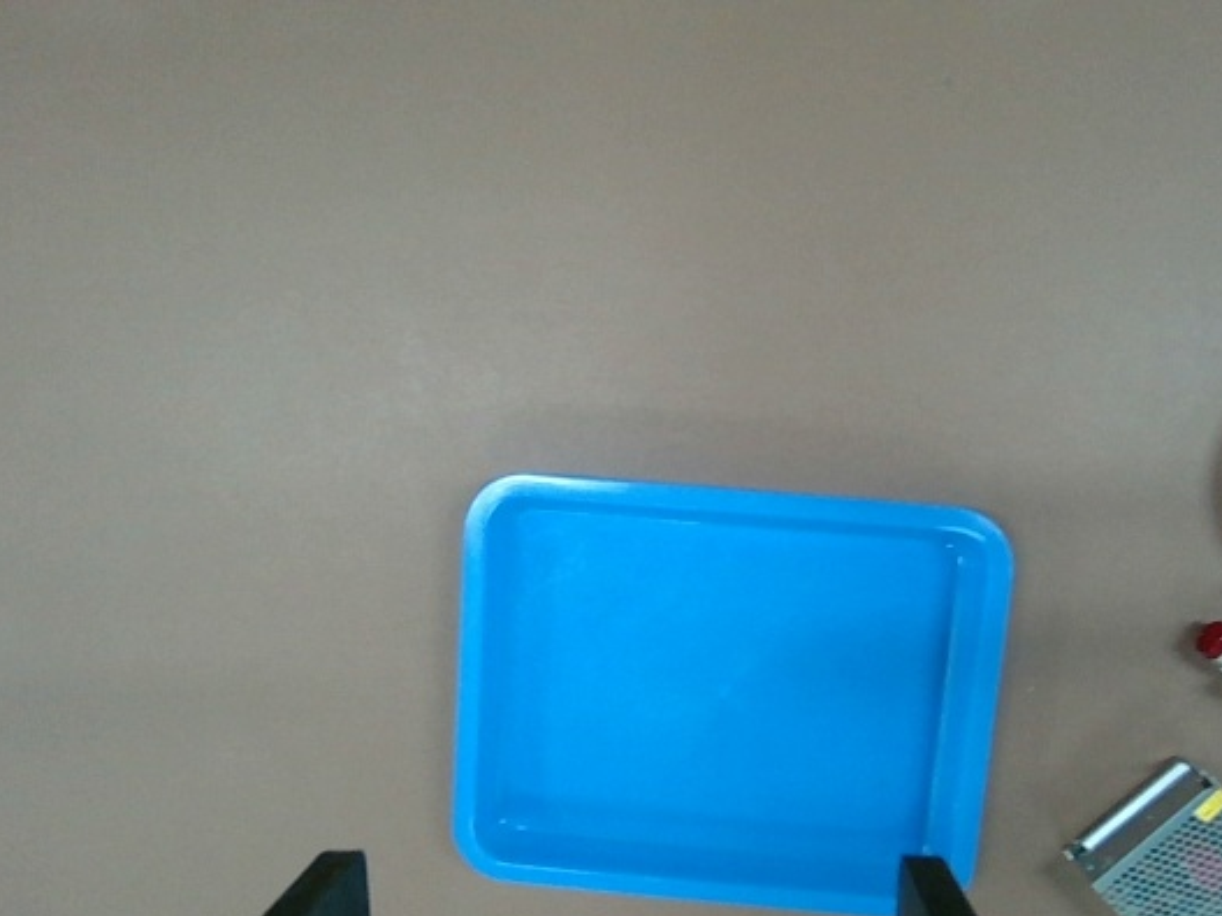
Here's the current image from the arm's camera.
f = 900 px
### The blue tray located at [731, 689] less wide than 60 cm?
yes

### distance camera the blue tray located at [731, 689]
The camera is separated from the blue tray located at [731, 689] by 58.6 cm.

